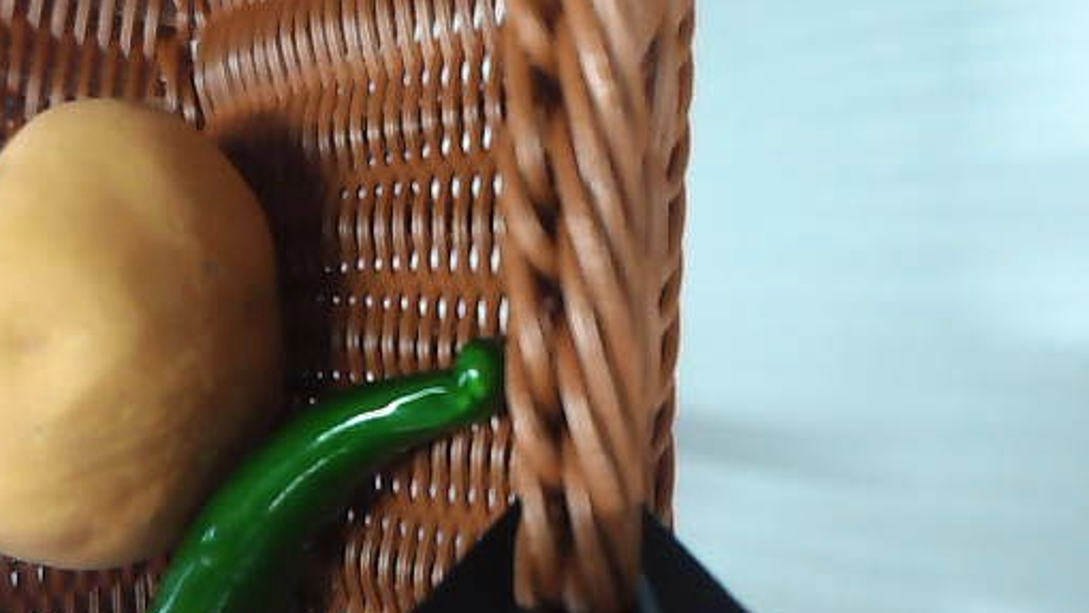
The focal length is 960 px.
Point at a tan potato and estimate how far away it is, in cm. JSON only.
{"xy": [92, 336], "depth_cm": 15.7}
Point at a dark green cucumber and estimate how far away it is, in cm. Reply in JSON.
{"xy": [285, 505], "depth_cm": 17.1}
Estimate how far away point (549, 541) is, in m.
0.102
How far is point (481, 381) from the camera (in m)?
0.162
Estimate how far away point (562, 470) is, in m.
0.102
